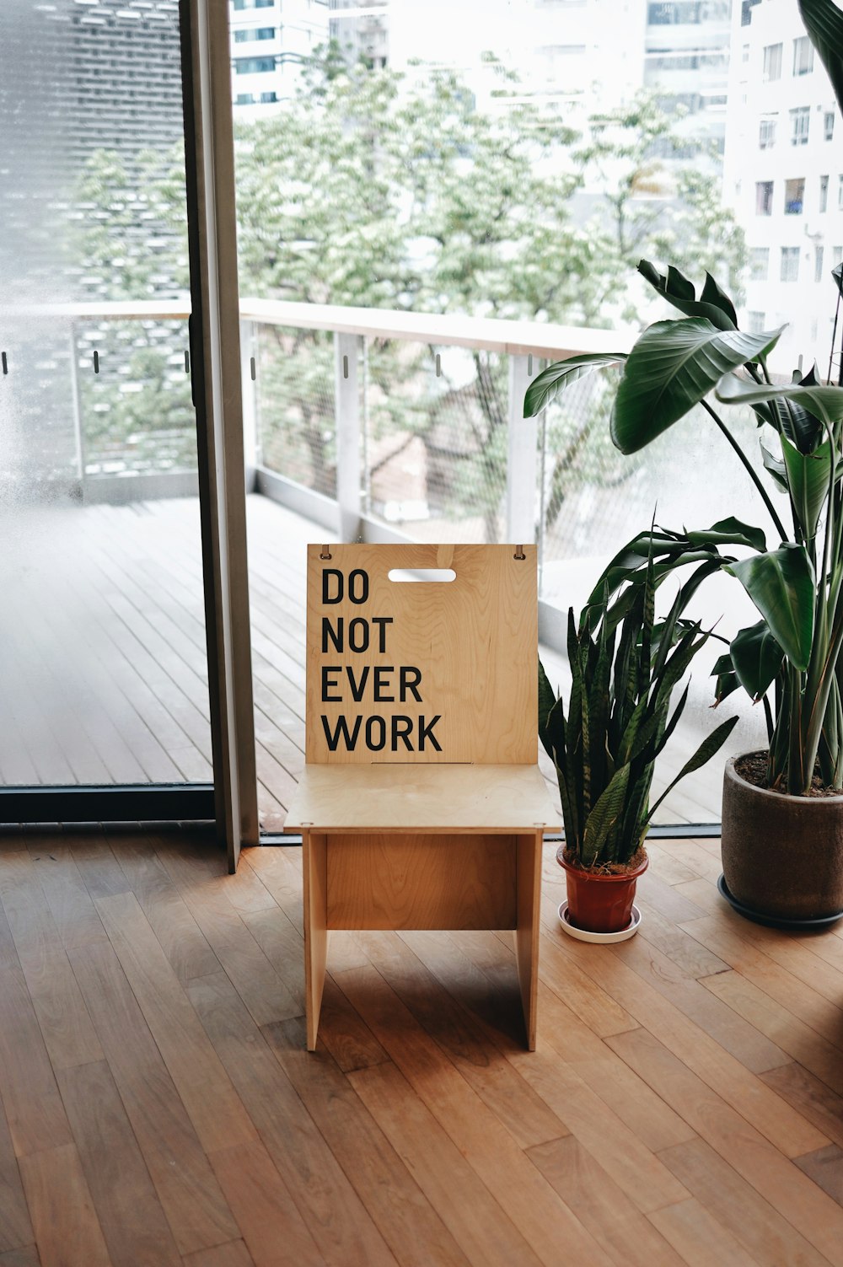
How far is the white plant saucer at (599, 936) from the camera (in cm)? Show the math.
Endpoints: (557, 917), (640, 922)
True size ≈ 16.8 cm
Size in pixels = √((640 − 557)² + (922 − 917)²) = 83 px
Focal length ≈ 1200 px
Distance from the camera = focal length × true size / size in pixels = 1200 × 16.8 / 83 = 242.9 cm
